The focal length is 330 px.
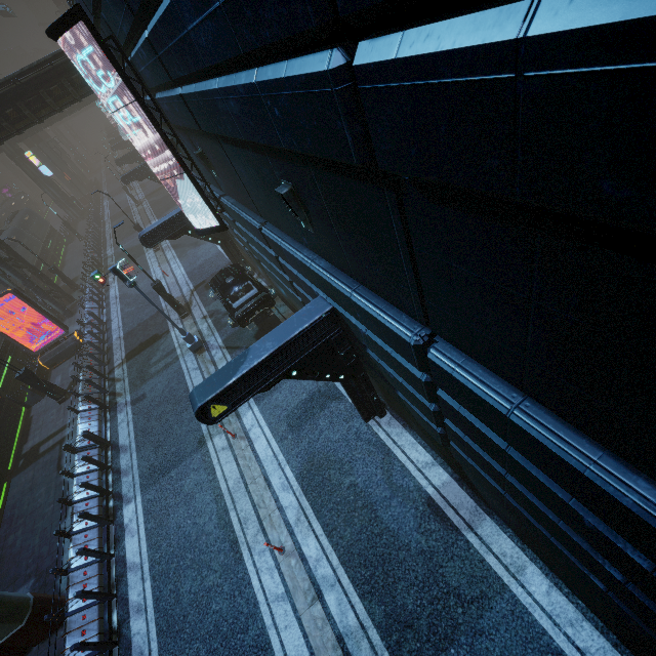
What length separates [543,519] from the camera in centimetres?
448

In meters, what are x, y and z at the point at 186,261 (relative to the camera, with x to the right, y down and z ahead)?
(-10.29, -4.79, 23.78)

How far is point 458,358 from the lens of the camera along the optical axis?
157 inches

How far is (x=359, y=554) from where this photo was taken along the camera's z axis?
8164 mm

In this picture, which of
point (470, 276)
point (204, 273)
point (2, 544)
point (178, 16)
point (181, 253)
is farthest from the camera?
point (181, 253)

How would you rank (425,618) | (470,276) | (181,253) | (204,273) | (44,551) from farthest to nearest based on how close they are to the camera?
(181,253), (204,273), (44,551), (425,618), (470,276)

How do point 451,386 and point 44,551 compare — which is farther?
point 44,551

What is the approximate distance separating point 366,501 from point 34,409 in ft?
64.1

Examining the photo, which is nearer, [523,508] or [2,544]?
[523,508]

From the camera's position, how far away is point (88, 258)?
30469 mm

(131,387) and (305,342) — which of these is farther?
(131,387)

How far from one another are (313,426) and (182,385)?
720 centimetres

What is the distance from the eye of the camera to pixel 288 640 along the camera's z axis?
7.56 m

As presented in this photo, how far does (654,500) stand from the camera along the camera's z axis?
2.56 meters

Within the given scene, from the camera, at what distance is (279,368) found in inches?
280

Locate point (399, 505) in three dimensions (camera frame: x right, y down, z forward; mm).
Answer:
(1855, 4630, 8539)

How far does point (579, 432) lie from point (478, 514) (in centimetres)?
605

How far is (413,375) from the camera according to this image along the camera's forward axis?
534cm

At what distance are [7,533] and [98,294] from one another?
16.9 m

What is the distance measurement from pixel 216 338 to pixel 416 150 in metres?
15.5

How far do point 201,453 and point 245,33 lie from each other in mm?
12191

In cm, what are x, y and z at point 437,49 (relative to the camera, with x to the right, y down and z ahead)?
(53, -134, 158)

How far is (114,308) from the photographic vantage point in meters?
23.0
